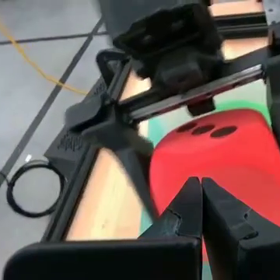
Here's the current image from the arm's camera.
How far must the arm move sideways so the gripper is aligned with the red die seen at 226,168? 1.6 centimetres right
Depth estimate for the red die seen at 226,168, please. Roughly 13.7 centimetres
